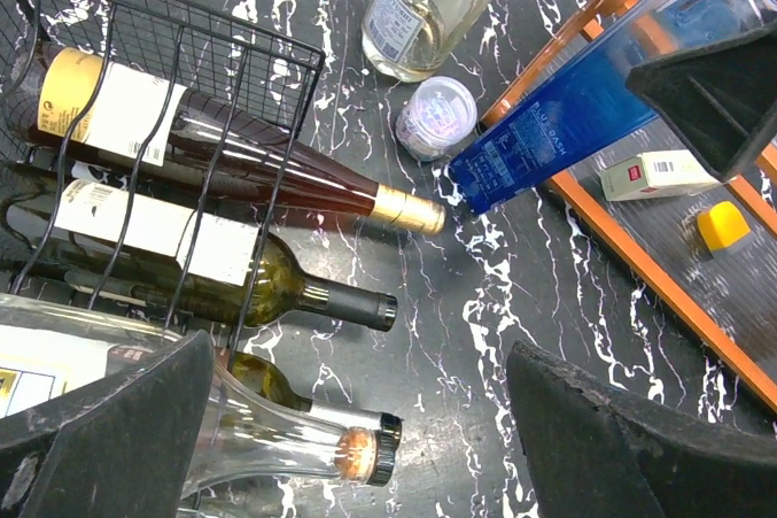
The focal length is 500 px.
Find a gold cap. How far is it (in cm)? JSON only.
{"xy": [402, 209], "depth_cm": 40.2}
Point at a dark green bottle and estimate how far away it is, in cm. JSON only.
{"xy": [6, 229], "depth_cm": 31.3}
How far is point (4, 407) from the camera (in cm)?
19.2
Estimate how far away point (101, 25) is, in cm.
41.2
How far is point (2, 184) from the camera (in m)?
0.313
